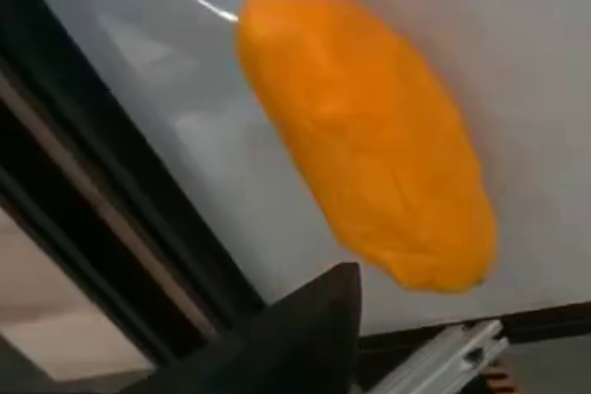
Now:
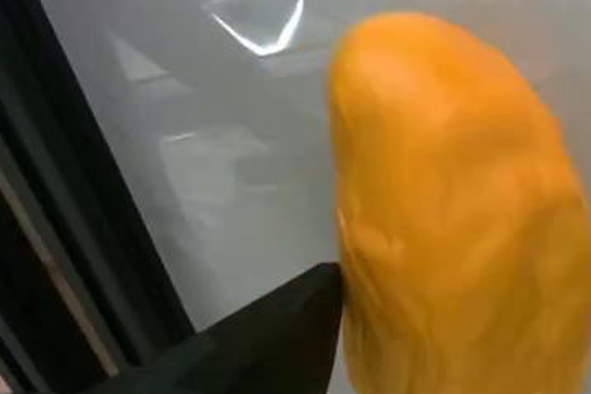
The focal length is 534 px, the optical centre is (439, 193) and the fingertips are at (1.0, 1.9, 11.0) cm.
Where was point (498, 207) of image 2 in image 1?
[375, 80]
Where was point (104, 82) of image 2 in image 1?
[112, 64]
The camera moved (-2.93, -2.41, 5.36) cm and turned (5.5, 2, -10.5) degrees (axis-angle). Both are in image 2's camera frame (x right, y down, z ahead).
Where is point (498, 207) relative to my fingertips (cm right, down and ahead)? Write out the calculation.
Same point in image 1: (375, 80)
Lens distortion: small
Corrected for the turn = (375, 80) rotated by (-5.5, -2, 10.5) degrees = (374, 121)
Shift in x = 374 − 498 = -124 px
Pixels from centre = 374 − 439 = -65 px
Depth = (focal length × move right − pixels from centre × move ahead) ÷ shift = (534 × (-2.93) − (-65) × 5.36) ÷ (-124) = (-1564.62 − (-348.4)) ÷ (-124) = -1216.22 ÷ (-124) = 9.8 cm
Right of the camera = (x − centre x) × depth ÷ focal length = (498 − 439) × 9.8 ÷ 534 = 1.1 cm
Down from the camera = (y − centre y) × depth ÷ focal length = (207 − 193) × 9.8 ÷ 534 = 0.3 cm
From the fingertips = (right, down, depth) − fingertips = (1.1, 0.3, 9.8) − (1.0, 1.9, 11.0) = (0.1, -1.6, -1.2) cm
Is that point where the fingertips would close? no
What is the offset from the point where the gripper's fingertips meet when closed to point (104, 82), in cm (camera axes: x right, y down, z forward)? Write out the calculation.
Same point in image 1: (112, 64)
Lens distortion: too large to triangulate
Estimated depth ≈ 14.4 cm
Right of the camera ≈ -9.2 cm
Down from the camera ≈ -3.0 cm
From the fingertips = (right, down, depth) − fingertips = (-9.2, -3.0, 14.4) − (1.0, 1.9, 11.0) = (-10.2, -4.9, 3.4) cm
Is that point where the fingertips would close? no
